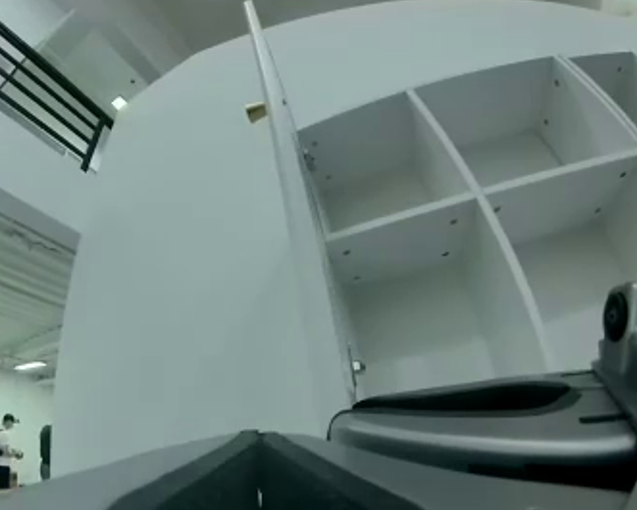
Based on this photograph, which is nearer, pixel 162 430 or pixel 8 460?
pixel 162 430

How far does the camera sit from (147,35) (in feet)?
9.133

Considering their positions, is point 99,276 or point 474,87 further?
point 99,276

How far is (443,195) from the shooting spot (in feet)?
2.096

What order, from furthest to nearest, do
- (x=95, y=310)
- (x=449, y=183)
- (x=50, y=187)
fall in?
(x=50, y=187), (x=95, y=310), (x=449, y=183)

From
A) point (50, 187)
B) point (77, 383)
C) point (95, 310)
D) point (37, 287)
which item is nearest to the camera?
point (77, 383)

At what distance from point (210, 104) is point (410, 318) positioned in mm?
1431

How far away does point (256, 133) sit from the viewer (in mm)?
1126

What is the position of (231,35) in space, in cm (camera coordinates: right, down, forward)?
(-111.6, -327.5, 370.0)

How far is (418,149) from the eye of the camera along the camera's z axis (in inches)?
28.11

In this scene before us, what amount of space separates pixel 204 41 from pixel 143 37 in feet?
3.891

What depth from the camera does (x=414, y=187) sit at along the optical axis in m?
0.788

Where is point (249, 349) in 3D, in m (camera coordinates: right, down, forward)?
(-0.174, 0.243, 0.708)

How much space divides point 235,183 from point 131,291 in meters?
0.569

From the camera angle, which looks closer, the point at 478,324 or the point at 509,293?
the point at 509,293

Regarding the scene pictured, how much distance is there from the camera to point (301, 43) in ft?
4.714

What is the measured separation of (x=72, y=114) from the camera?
1.722 metres

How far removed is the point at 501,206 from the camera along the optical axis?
1.643 ft

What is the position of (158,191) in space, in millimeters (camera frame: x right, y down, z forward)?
(-705, -305, 1182)

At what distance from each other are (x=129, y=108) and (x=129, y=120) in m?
0.281

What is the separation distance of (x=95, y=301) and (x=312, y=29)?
1826 mm

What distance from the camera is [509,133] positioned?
770 millimetres

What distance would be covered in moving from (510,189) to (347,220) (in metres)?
0.417
